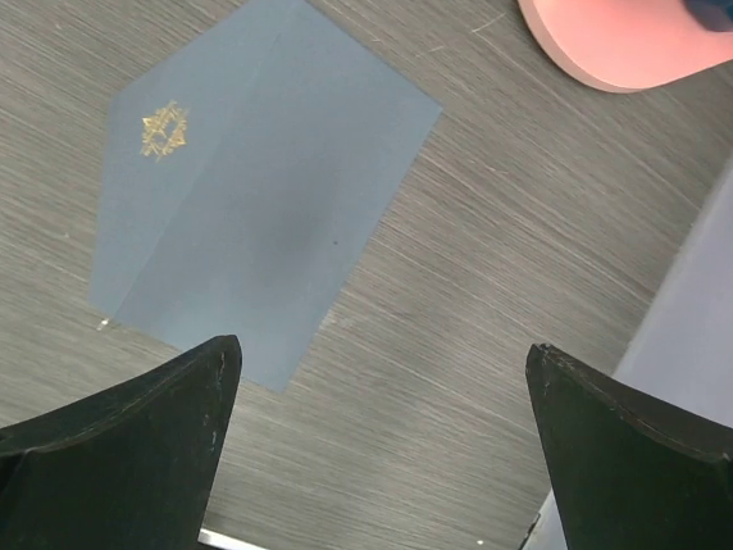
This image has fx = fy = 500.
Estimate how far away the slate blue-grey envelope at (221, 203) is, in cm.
30.3
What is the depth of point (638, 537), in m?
0.084
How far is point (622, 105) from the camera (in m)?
0.375
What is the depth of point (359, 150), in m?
0.322
